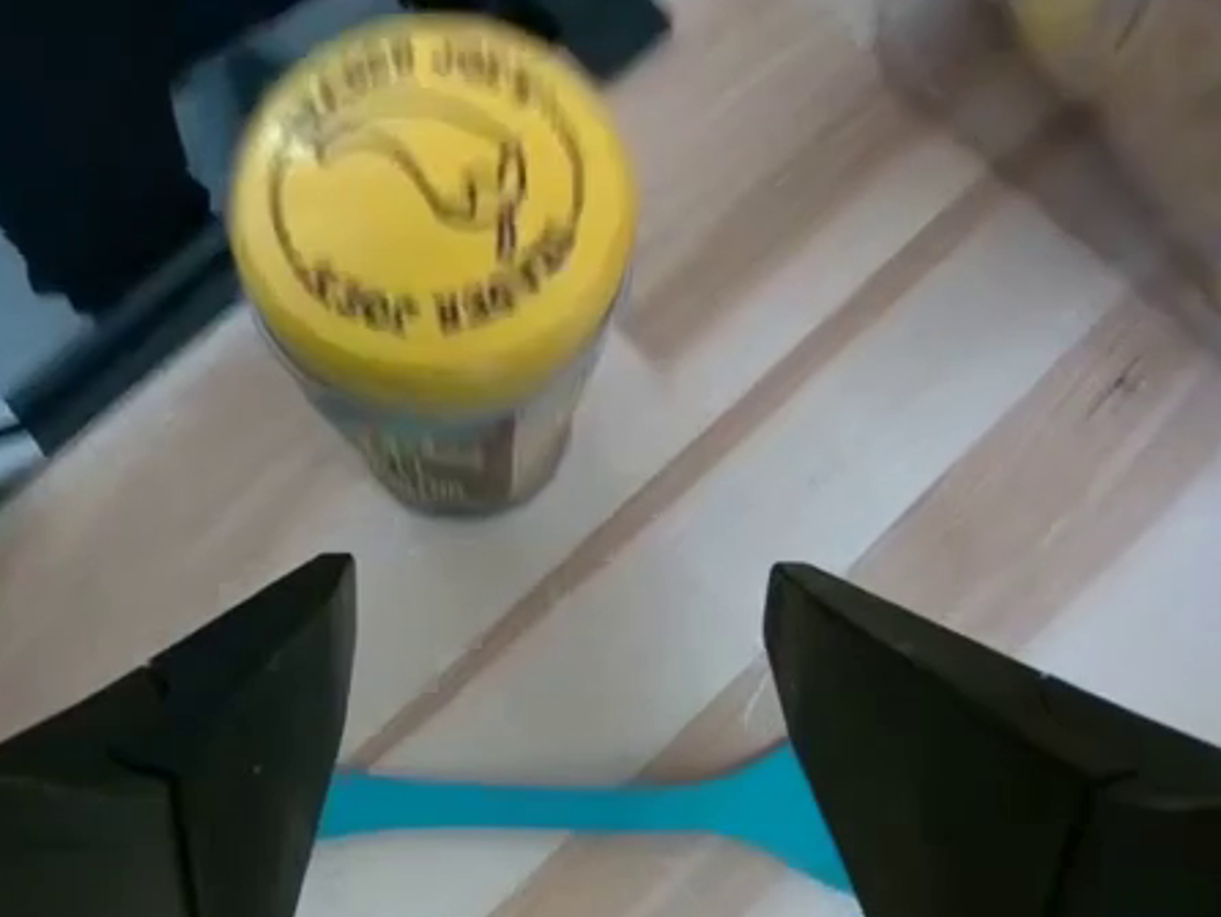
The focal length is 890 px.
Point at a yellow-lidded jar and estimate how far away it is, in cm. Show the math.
Position in the image: (425, 261)
Edges: (234, 184), (610, 320)
Apparent size = √((610 - 234)² + (320 - 184)²) = 400 px
Real size ≈ 4.7 cm
Depth = focal length · real size / apparent size = 890 · 4.7 / 400 = 10.5 cm
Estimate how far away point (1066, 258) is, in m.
0.212
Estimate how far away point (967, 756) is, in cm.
6.8
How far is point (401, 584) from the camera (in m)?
0.200
